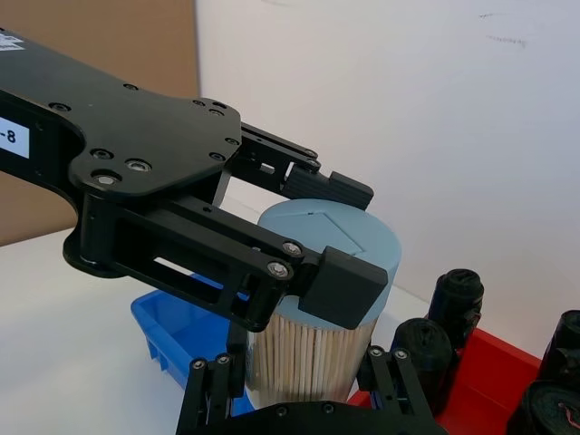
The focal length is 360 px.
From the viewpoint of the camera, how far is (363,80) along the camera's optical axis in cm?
50.2

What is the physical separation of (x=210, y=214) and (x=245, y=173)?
6.6 centimetres

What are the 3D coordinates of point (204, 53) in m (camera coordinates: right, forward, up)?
(-0.174, 0.737, 0.341)

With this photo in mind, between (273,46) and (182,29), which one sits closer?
(273,46)

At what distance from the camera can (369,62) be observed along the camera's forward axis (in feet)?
1.60

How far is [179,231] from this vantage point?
80 millimetres

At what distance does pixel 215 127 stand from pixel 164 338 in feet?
0.94

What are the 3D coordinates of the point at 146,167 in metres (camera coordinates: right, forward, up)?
(-0.035, 0.087, 0.012)

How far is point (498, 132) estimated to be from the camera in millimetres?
402

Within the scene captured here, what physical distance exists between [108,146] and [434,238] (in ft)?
1.57

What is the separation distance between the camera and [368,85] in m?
0.50

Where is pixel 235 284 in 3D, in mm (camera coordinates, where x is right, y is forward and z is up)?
(-13, 87, -16)

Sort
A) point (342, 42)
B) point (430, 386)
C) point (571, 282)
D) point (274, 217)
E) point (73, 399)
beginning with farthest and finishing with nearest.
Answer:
point (342, 42), point (571, 282), point (73, 399), point (430, 386), point (274, 217)

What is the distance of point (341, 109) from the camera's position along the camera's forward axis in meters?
0.54

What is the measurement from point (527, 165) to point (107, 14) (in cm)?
66.8

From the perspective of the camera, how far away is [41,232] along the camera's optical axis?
634 mm

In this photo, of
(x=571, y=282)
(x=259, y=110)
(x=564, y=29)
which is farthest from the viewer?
(x=259, y=110)

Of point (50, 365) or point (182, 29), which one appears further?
point (182, 29)

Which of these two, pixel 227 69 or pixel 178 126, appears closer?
pixel 178 126

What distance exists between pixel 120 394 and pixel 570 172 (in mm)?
522

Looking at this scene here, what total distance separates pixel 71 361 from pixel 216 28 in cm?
61.5

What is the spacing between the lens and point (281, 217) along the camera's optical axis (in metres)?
0.12

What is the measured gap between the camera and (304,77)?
57.6cm
